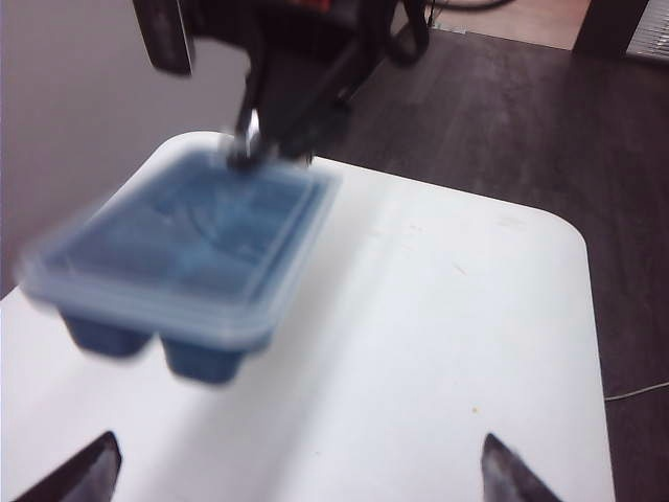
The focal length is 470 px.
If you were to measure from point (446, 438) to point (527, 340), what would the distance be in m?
0.111

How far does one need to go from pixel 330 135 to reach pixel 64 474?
0.197 m

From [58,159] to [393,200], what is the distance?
606mm

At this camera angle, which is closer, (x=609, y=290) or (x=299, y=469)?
(x=299, y=469)

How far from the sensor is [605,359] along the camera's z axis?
3.774 feet

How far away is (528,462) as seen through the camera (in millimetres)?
293

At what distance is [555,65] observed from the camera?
100.21 inches

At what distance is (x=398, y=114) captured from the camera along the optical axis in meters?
2.009

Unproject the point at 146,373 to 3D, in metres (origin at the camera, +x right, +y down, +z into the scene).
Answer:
(-0.132, 0.082, 0.321)

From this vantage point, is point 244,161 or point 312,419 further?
point 312,419

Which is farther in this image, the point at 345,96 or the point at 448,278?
the point at 448,278

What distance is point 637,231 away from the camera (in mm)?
1518

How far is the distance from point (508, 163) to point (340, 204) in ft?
4.789

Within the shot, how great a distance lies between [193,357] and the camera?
5.70 inches

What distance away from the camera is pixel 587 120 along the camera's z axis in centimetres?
208.1

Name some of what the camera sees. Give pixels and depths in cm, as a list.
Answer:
- tray (188, 261): 16.6 cm
- white table (439, 345): 35.5 cm

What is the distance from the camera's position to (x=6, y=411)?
29.6 centimetres

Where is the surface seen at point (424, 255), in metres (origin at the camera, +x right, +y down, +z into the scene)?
(0.074, 0.003, 0.429)
